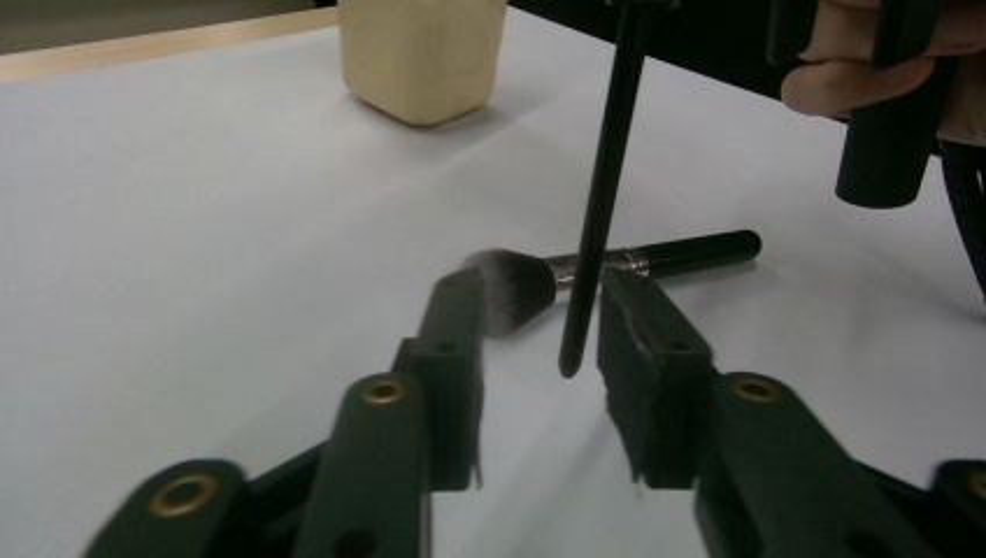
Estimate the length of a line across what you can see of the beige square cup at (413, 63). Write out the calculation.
True size ~ 9.6 cm
Endpoints: (343, 63), (496, 63)
Apparent size = 496 - 343 = 153 px
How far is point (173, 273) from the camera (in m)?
0.201
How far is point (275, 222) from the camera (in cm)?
23.2
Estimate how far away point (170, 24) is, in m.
1.320
